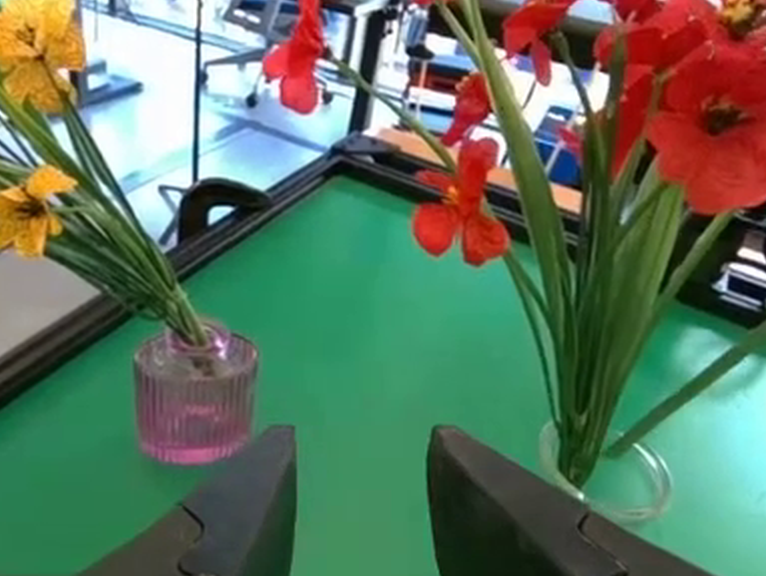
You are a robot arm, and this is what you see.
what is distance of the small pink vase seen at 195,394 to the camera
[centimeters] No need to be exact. 33 centimeters.
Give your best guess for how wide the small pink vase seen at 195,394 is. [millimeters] 62 millimeters.
